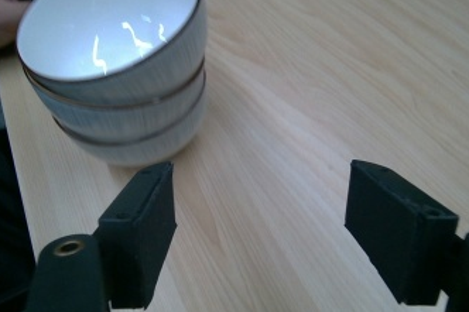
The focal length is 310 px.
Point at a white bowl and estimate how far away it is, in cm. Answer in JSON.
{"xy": [108, 47], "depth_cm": 19.0}
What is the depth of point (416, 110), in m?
0.288
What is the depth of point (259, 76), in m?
0.315
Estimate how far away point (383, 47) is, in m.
0.336
